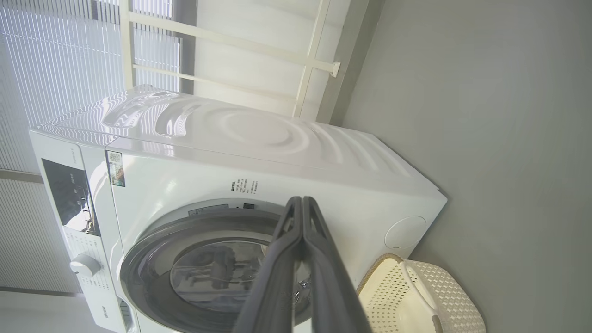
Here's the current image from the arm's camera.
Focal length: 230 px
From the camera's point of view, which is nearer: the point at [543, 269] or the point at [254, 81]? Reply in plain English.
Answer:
The point at [543, 269] is in front.
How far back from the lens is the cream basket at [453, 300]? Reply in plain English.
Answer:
Maybe 428 millimetres.
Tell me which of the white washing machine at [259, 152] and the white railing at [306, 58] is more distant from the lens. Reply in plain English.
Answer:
It's the white railing.
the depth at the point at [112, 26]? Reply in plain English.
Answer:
Estimated at 1132 millimetres.
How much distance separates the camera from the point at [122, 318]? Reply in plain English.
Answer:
Maybe 594 millimetres.
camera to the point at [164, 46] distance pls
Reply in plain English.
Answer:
About 1187 millimetres from the camera.
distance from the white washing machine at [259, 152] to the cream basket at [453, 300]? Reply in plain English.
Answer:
About 488 millimetres apart.
